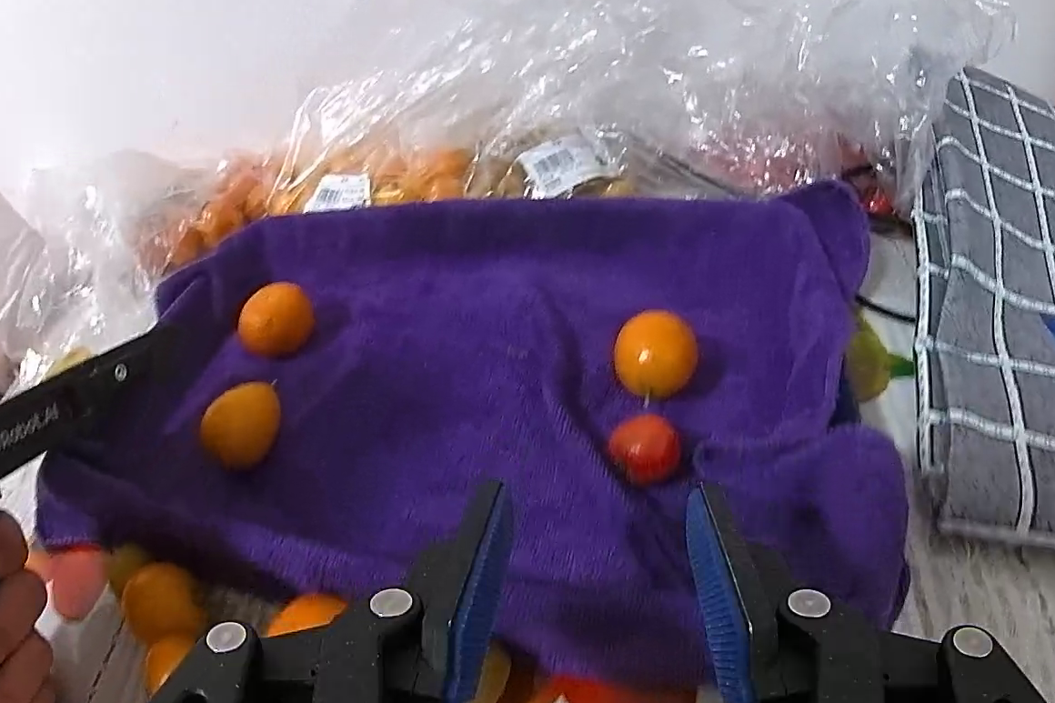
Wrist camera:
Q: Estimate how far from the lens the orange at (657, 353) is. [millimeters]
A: 202 mm
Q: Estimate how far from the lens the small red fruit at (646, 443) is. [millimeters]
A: 178 mm
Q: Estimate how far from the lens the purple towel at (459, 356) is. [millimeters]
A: 245 mm
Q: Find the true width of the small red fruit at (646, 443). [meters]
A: 0.022 m
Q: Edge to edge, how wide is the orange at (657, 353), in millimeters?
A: 31 mm
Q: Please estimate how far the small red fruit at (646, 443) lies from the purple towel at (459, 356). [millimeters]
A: 105 mm
